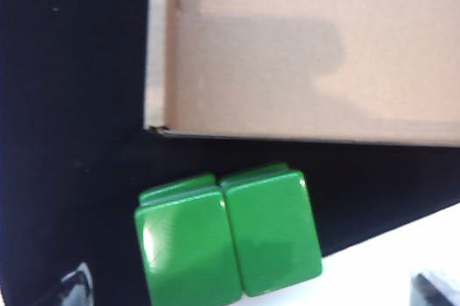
Q: Q: in the gripper's own frame, how should the end effector translate to align with the box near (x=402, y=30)? In centimetres, please. Reply in plain English.
A: 7.1 cm right and 1.9 cm up in the gripper's own frame.
Q: Depth estimate for the box, please. In centimetres, please. Answer in a sentence.
A: It's 22.3 cm away.
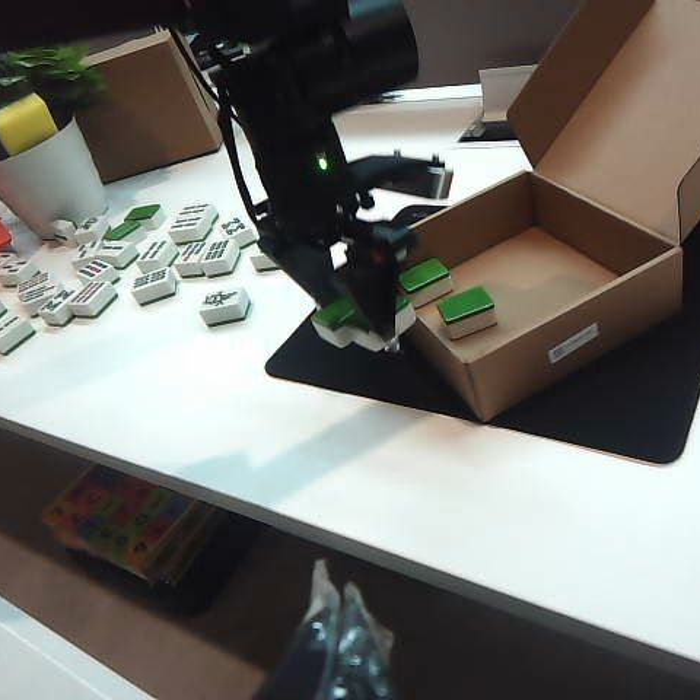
Q: Depth estimate for the small white label near (x=591, y=331), please. In centimetres, please. Answer in a sentence.
A: It's 48.1 cm away.
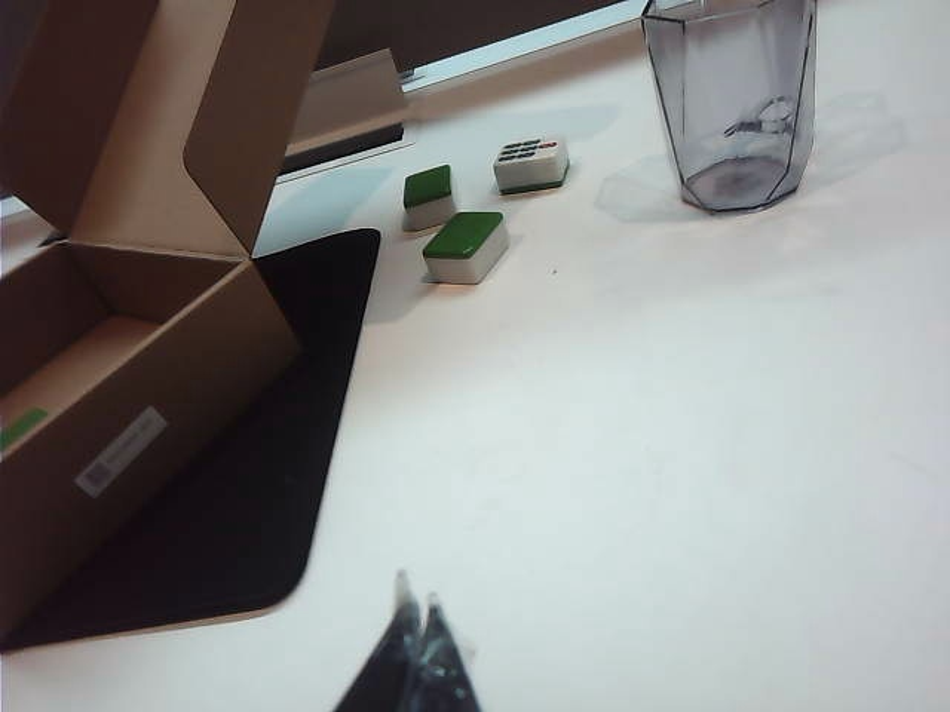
Q: Depth estimate for the box near (x=150, y=110), please. In centimetres, please. Answer in a sentence.
A: It's 43.5 cm away.
